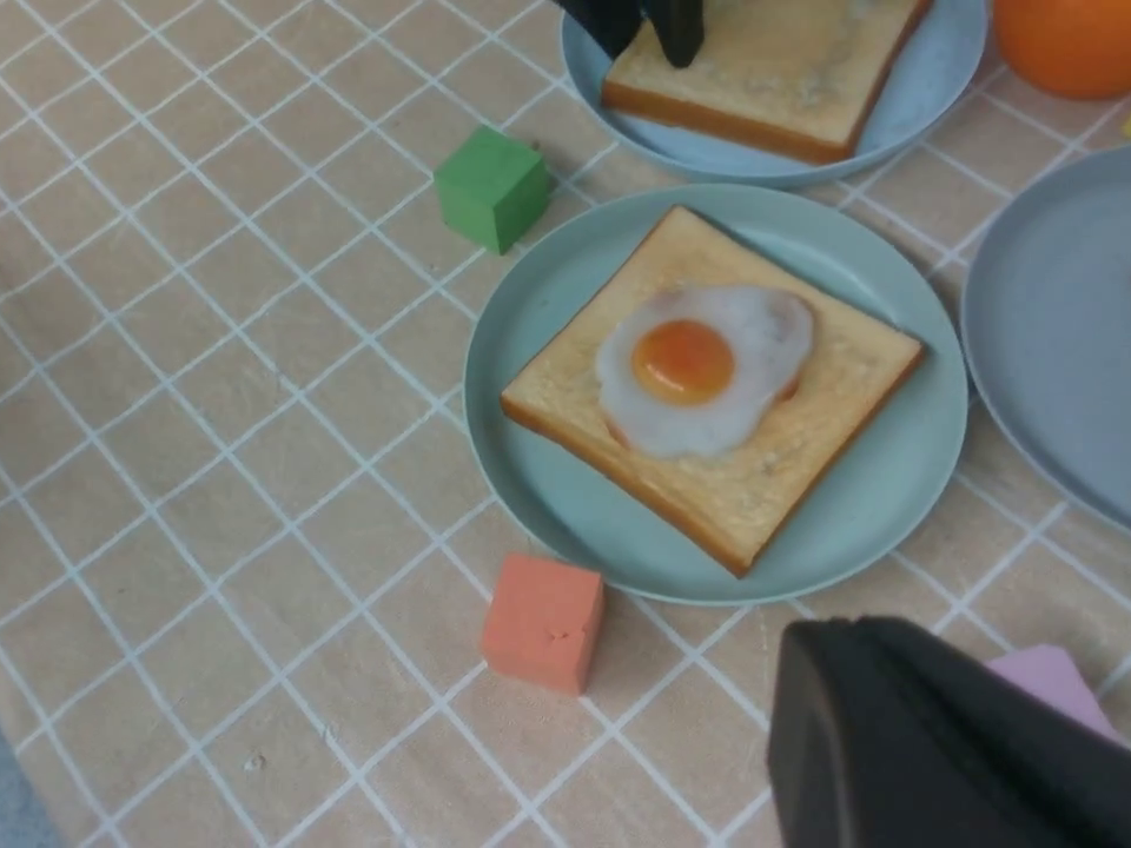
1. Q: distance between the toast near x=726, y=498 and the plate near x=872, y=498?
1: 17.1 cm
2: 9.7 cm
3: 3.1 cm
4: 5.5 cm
4
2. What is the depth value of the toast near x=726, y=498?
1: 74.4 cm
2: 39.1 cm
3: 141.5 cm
2
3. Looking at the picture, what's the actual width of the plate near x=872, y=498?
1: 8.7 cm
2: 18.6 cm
2
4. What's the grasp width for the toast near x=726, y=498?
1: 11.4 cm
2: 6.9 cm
1
